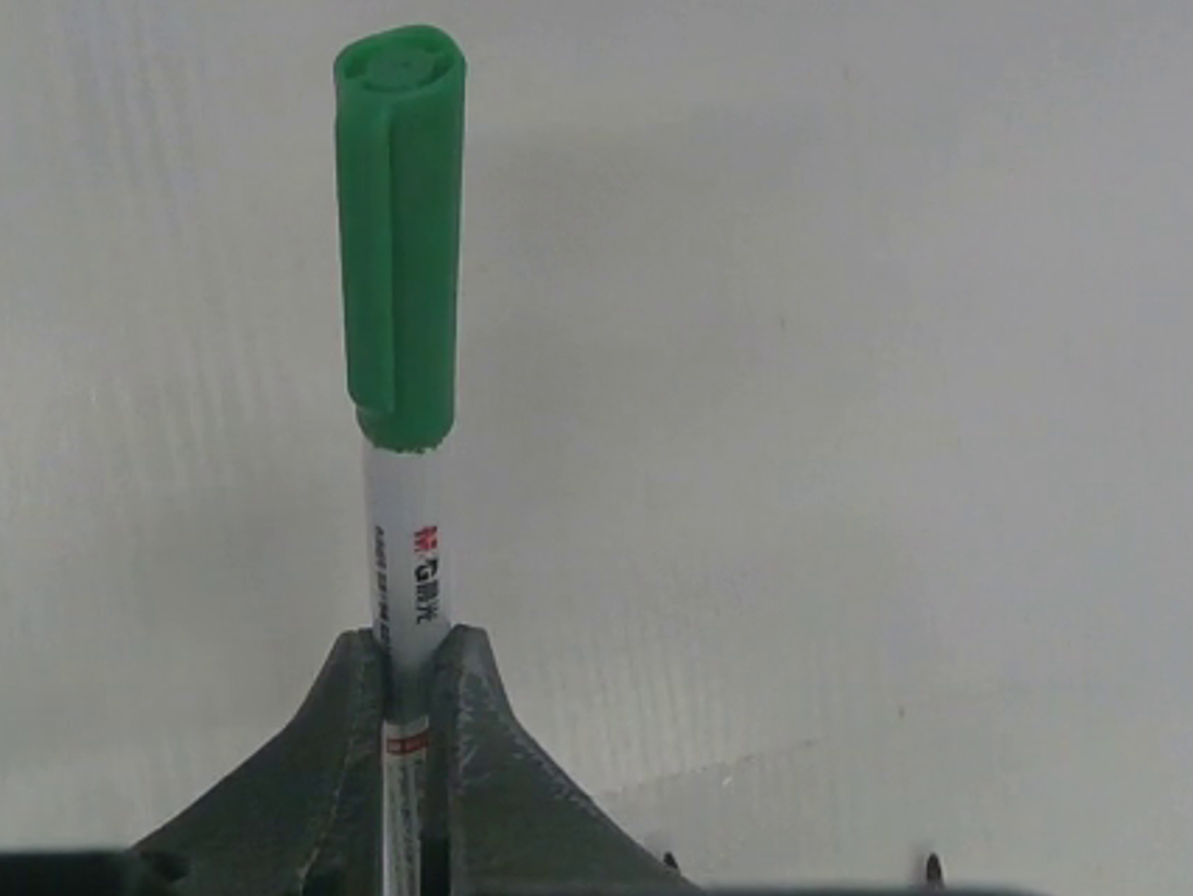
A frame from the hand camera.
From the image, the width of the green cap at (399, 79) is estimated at 0.011 metres.
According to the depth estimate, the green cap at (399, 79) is 0.096 metres from the camera.
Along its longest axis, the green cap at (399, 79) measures 0.041 metres.
